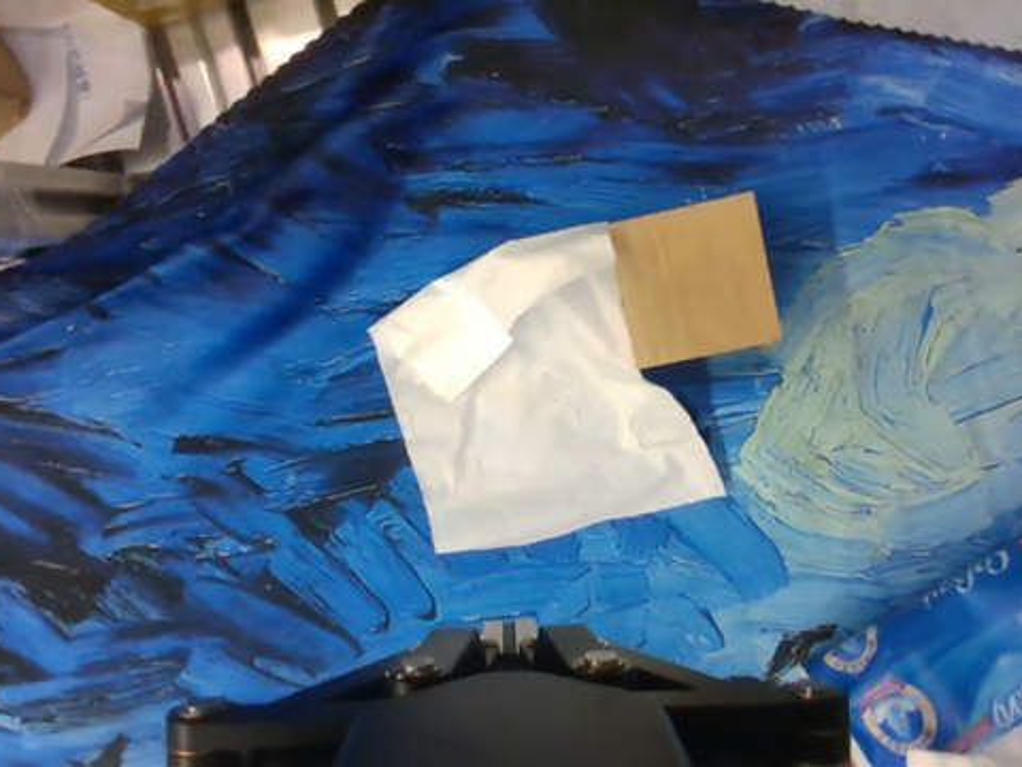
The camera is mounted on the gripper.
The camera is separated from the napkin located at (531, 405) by 436 millimetres.
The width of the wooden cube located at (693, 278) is 58 millimetres.
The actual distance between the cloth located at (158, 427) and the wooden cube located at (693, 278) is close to 264 millimetres.
